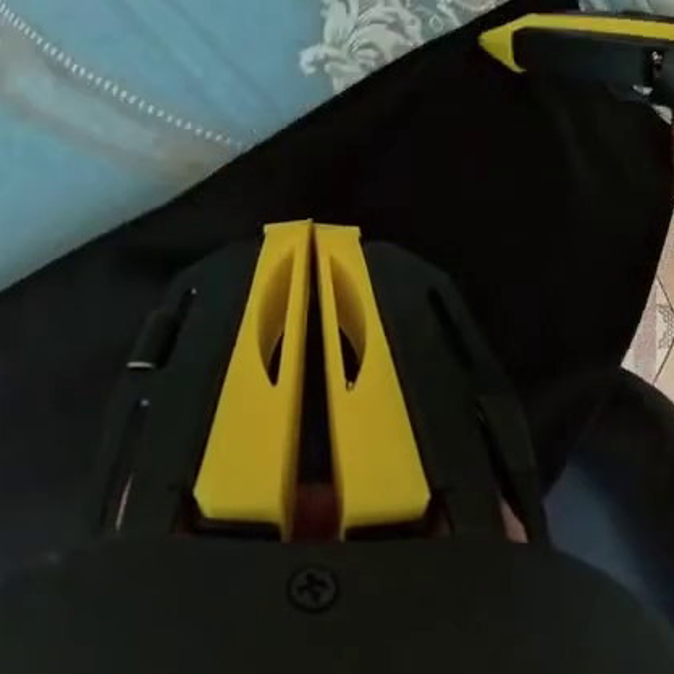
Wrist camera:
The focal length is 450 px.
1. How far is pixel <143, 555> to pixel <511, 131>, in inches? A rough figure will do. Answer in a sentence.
From pixel <143, 555> to pixel <511, 131> it is 13 inches.
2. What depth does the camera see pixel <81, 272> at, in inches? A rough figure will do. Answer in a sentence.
The scene depth at pixel <81, 272> is 7 inches.
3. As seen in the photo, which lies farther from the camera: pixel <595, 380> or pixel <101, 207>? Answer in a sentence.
Out of pixel <595, 380> and pixel <101, 207>, the one further from the camera is pixel <595, 380>.
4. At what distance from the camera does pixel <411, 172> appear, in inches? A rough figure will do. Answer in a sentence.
The distance between the lens and pixel <411, 172> is 10 inches.
